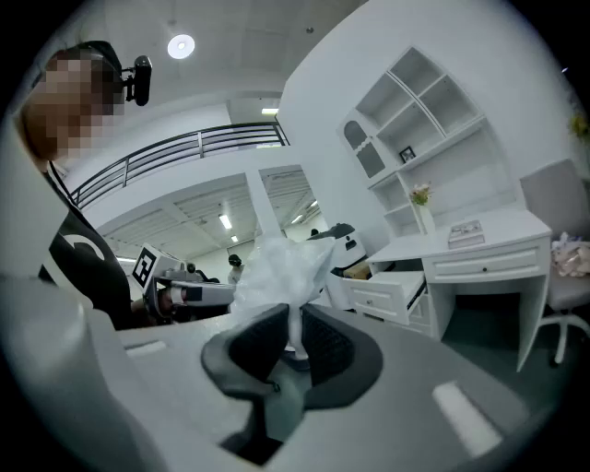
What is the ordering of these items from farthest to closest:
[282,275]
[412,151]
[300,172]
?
[300,172] > [412,151] > [282,275]

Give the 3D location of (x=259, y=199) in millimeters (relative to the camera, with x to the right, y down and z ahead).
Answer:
(-549, -545, 2032)

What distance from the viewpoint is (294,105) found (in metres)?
2.006

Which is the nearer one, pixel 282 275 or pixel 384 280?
pixel 282 275

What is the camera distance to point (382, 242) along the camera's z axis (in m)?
1.450

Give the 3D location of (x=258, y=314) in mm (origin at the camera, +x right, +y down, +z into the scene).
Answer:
(-25, 54, 86)

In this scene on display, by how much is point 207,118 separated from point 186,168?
1.688 m

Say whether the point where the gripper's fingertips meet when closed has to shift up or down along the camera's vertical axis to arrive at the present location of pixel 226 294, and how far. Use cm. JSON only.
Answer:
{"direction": "down", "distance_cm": 2.9}

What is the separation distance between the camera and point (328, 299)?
135.0 centimetres

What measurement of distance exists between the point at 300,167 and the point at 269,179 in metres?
0.679

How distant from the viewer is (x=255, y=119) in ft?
8.837

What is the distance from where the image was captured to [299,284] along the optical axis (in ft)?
0.358

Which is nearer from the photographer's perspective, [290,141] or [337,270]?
[337,270]

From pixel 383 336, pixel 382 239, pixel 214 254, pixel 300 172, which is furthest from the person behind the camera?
pixel 214 254

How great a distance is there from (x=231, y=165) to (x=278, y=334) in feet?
8.041

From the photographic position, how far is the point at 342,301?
1342 mm

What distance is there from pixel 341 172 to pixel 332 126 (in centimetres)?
64.3

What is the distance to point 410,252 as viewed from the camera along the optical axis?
26.84 inches

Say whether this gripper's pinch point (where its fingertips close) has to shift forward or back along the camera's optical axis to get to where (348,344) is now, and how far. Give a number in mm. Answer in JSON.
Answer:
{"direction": "back", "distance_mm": 48}

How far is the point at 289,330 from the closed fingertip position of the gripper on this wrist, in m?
0.027

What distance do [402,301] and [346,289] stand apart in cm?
38.9

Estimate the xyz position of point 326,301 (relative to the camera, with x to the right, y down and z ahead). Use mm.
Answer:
(302, 648, 1268)

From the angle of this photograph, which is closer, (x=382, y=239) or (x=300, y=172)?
(x=382, y=239)

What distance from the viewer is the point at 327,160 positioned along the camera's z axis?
184.4 centimetres

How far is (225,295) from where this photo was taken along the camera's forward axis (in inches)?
6.77

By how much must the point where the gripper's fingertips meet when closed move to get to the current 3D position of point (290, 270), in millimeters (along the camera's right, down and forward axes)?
(3, -24, 7)

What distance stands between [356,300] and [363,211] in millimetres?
1150
